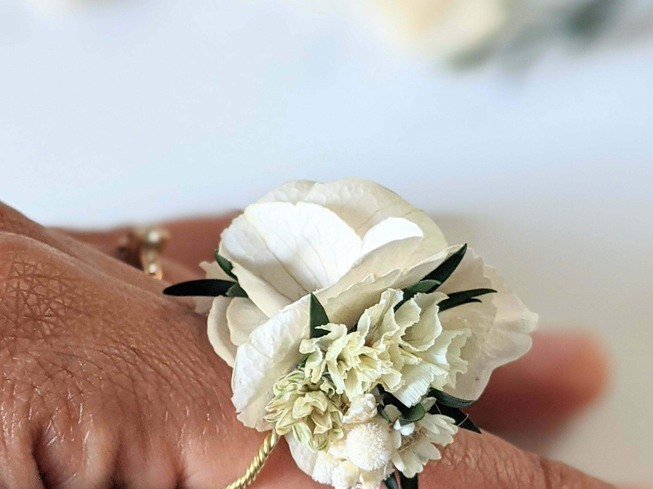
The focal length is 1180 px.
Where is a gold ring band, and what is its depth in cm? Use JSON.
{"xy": [237, 485], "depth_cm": 17.5}
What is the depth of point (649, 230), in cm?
24.4
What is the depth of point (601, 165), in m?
0.249
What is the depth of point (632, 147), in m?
0.250
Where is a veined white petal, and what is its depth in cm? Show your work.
Position in the image: (362, 209)
Edge pixels: (283, 184), (443, 235)
Apparent span = sqrt((443 - 283)**2 + (235 - 184)**2) = 168 px
Actual span ~ 2.3 cm
Distance = focal length * actual span / apparent span = 1180 * 2.3 / 168 = 16.2 cm
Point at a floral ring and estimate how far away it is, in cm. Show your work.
Position in the image: (354, 332)
Edge pixels: (251, 205), (441, 444)
Apparent span = sqrt((441 - 251)**2 + (444 - 205)**2) = 305 px
Actual span ~ 4.0 cm
Distance = focal length * actual span / apparent span = 1180 * 4.0 / 305 = 15.5 cm
